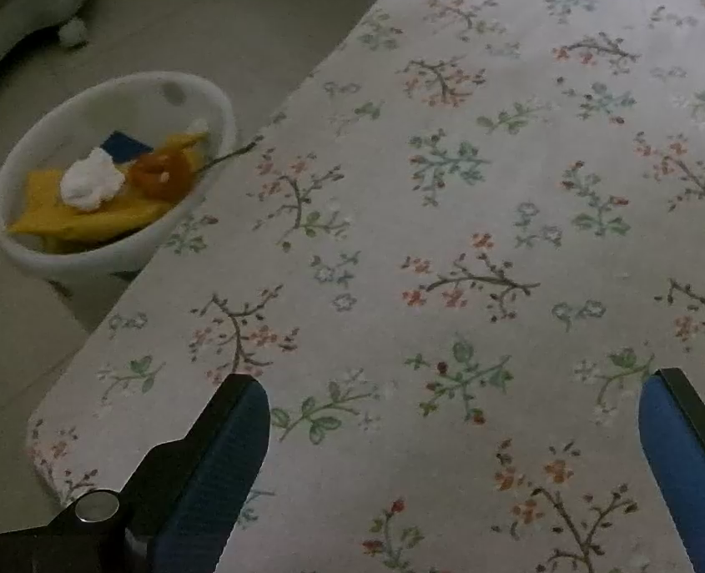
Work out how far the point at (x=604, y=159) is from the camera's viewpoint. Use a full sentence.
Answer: The distance between the lens and the point at (x=604, y=159) is 10.5 in.
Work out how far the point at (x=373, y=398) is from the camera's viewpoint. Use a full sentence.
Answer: The distance between the lens and the point at (x=373, y=398) is 8.0 in.
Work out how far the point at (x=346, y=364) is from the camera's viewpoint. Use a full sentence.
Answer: The distance between the lens and the point at (x=346, y=364) is 8.4 in.
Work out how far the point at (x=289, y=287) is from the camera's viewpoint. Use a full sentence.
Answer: The distance between the lens and the point at (x=289, y=287) is 9.5 in.
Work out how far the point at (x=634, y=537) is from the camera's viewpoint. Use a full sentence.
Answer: The distance between the lens and the point at (x=634, y=537) is 6.4 in.
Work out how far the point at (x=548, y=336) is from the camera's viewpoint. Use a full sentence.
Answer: The distance between the lens and the point at (x=548, y=336) is 8.2 in.
